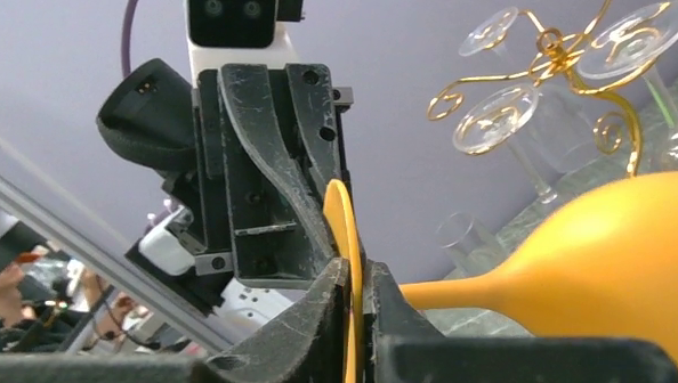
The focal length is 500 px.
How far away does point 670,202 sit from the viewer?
144 mm

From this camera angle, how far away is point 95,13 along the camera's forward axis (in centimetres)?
74.1

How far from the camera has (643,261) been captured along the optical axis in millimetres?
137

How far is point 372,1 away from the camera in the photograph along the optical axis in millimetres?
735

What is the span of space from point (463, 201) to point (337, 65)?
0.312 meters

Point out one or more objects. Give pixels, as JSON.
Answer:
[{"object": "wine glass rack", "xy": [549, 63]}]

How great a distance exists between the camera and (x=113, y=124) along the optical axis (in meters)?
0.303

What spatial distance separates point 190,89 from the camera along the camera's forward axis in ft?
1.025

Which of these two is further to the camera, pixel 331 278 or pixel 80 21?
pixel 80 21

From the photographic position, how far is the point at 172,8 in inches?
29.50

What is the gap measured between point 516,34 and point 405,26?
0.177 meters

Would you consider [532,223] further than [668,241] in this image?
Yes

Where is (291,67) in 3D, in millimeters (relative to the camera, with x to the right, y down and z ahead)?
(-22, -58, 236)

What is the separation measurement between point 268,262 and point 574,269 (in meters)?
0.131

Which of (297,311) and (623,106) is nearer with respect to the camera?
(297,311)

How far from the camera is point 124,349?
39.79 inches

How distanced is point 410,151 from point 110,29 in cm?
48.1

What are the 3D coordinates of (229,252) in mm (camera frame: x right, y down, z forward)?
(-51, 29, 237)
